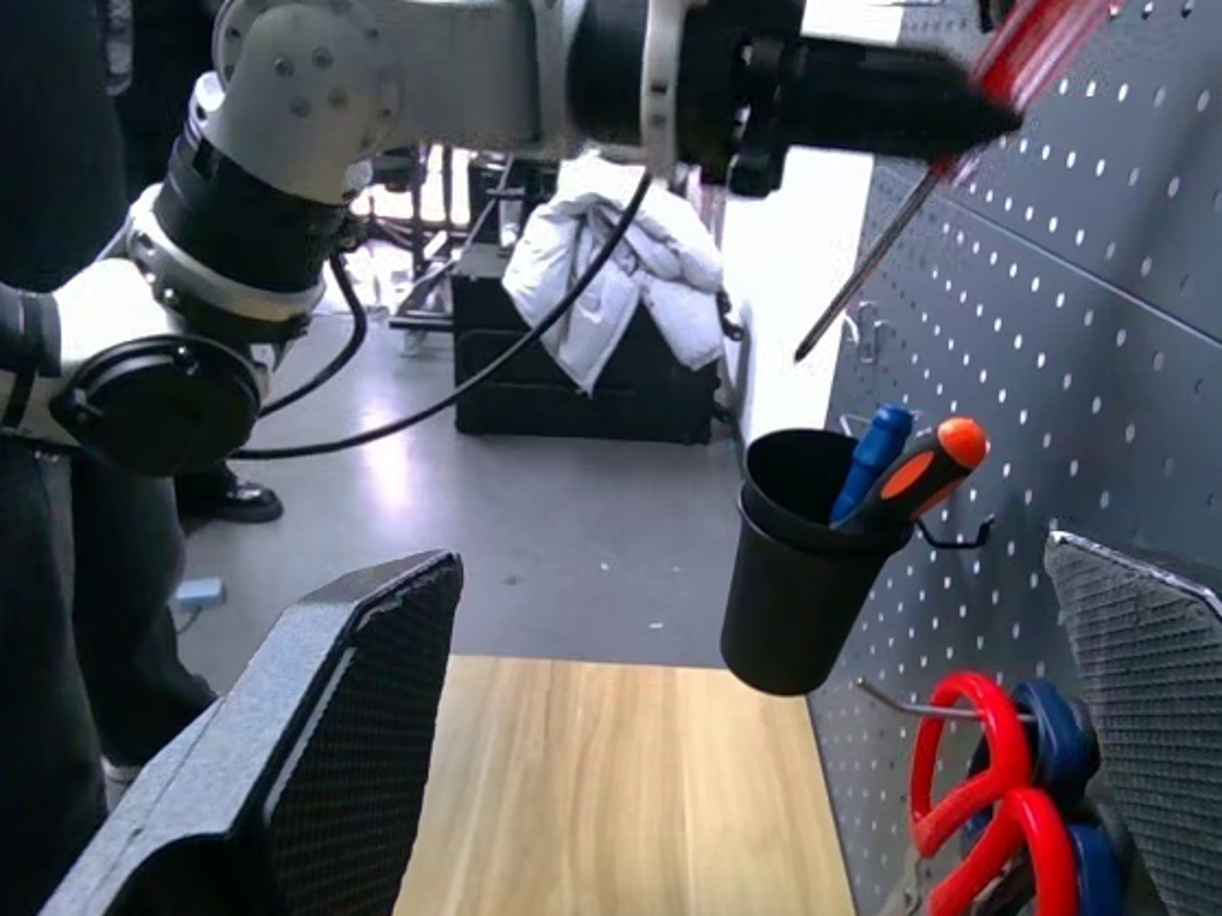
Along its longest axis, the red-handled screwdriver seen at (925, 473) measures 0.06 m.
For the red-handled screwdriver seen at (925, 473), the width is 0.02 m.
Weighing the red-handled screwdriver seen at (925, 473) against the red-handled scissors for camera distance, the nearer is the red-handled scissors.
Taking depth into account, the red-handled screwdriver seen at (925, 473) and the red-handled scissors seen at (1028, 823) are 0.14 m apart.
